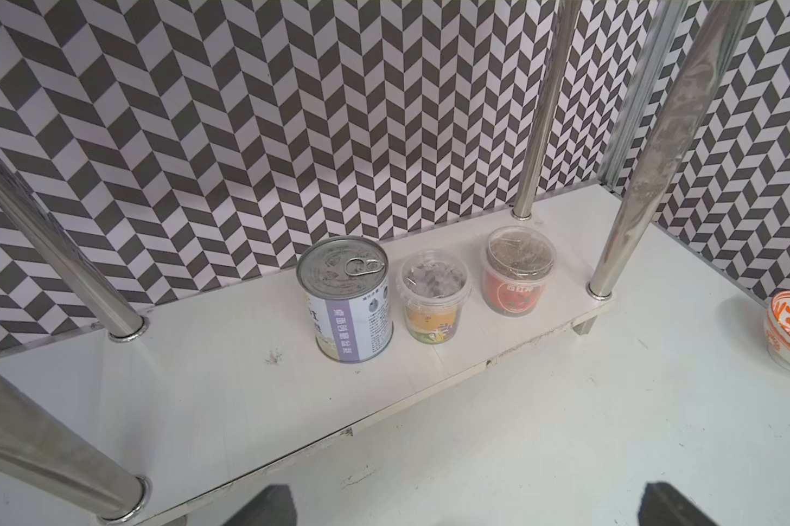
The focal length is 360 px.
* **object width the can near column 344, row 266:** 6 cm
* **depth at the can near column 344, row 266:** 31 cm
